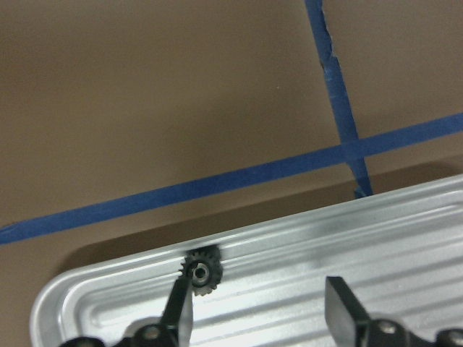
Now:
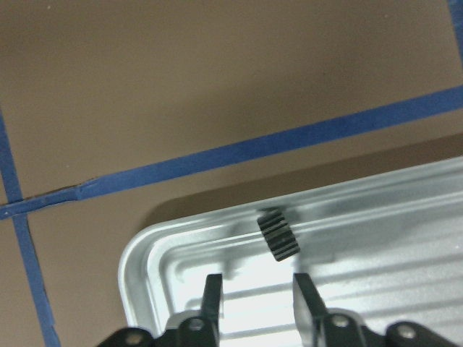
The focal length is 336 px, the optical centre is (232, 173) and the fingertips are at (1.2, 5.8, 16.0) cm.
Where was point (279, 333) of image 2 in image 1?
out of view
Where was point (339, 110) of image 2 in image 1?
[242, 163]
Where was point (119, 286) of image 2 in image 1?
[30, 334]
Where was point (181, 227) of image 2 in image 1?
[99, 271]
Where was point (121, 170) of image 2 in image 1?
[39, 217]
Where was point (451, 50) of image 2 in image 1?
[329, 116]
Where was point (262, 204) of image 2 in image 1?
[182, 245]
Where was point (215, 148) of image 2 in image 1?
[132, 195]
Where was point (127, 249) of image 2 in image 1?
[41, 296]
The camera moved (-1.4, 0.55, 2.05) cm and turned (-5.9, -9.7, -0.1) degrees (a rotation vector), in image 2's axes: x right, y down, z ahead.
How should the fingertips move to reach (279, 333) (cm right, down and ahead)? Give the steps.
Match in image 1: out of view, so can't triangulate
Estimated depth ≈ 16.7 cm
Right of the camera = (x − centre x) × depth ÷ focal length = (279 − 232) × 16.7 ÷ 336 = 2.3 cm
Down from the camera = (y − centre y) × depth ÷ focal length = (333 − 173) × 16.7 ÷ 336 = 8.0 cm
Offset = (right, down, depth) − fingertips = (2.3, 8.0, 16.7) − (1.2, 5.8, 16.0) = (1.1, 2.2, 0.7) cm
Between the fingers? no
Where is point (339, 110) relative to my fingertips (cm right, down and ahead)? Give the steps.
Match in image 1: (242, 163)
Lens distortion: small
Without the rotation = (242, 163) rotated by (5.9, 9.7, 0.1) degrees = (300, 128)
Shift in x = 300 − 339 = -39 px
Pixels from centre = 300 − 232 = 68 px
Depth = (focal length × move right − pixels from centre × move ahead) ÷ shift = (336 × (-1.4) − 68 × 2.05) ÷ (-39) = (-470.4 − 139.4) ÷ (-39) = -609.8 ÷ (-39) = 15.6 cm
Right of the camera = (x − centre x) × depth ÷ focal length = (339 − 232) × 15.6 ÷ 336 = 5.0 cm
Down from the camera = (y − centre y) × depth ÷ focal length = (110 − 173) × 15.6 ÷ 336 = -2.9 cm
Offset = (right, down, depth) − fingertips = (5.0, -2.9, 15.6) − (1.2, 5.8, 16.0) = (3.8, -8.7, -0.4) cm
Between the fingers? no
